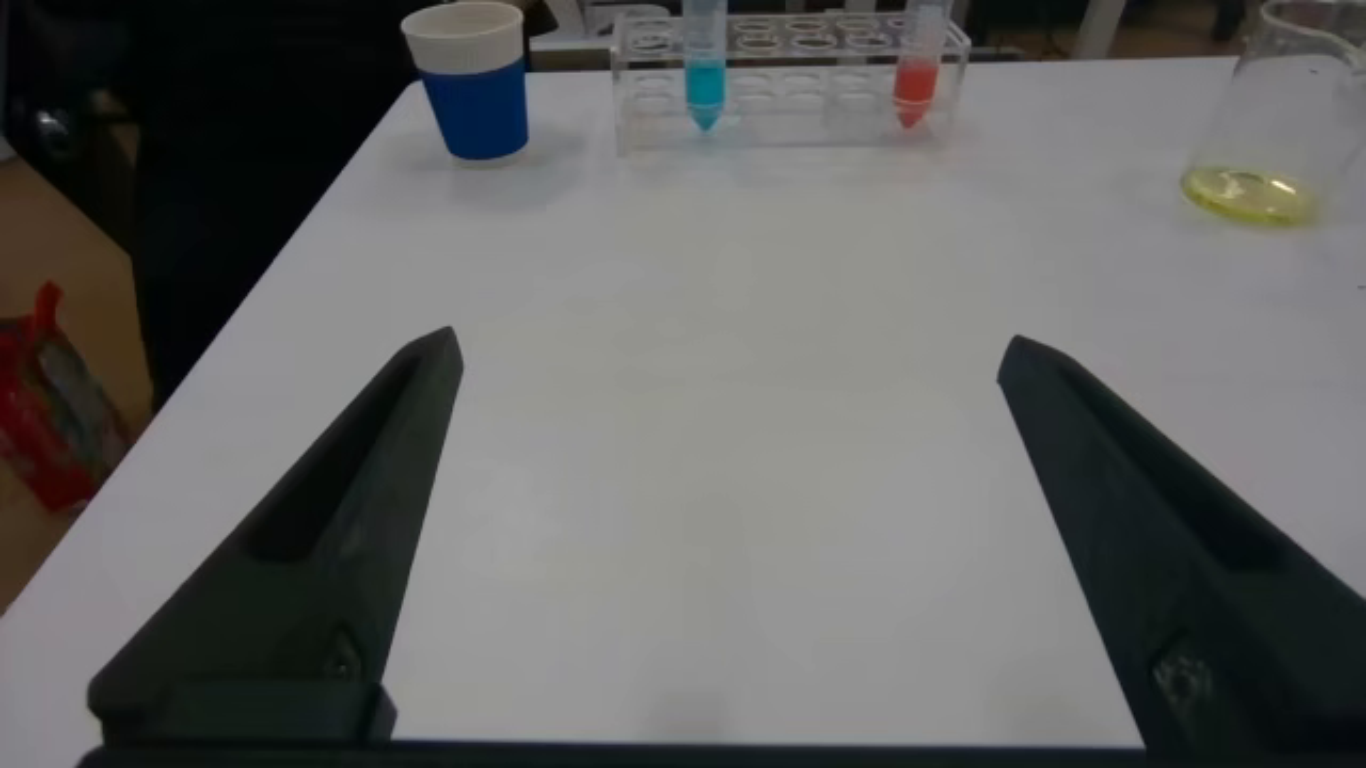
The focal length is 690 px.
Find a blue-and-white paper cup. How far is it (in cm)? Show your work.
Pixel: (462, 60)
Opposite edges: (426, 85), (524, 80)
Size in the image = √((524 − 426)² + (85 − 80)²) = 98 px
Physical size ≈ 6.3 cm
Distance = focal length × physical size / size in the image = 690 × 6.3 / 98 = 44.4 cm
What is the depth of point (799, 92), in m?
0.556
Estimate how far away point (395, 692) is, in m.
0.222
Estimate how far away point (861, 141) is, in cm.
50.2
